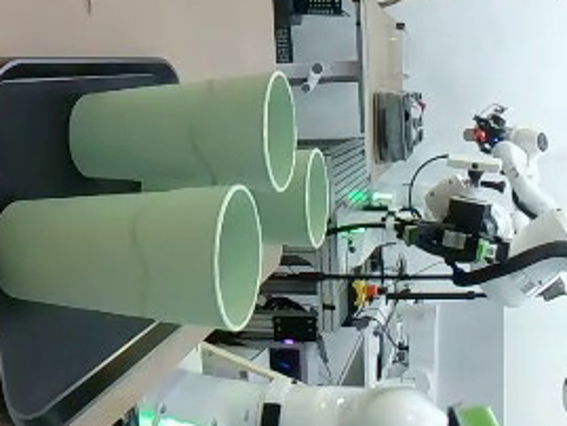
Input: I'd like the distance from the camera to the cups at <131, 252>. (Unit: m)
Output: ~0.42 m
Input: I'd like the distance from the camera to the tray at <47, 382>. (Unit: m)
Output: ~0.54 m
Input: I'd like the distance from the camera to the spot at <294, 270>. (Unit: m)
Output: ~2.49 m
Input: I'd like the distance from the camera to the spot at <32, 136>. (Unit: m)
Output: ~0.51 m
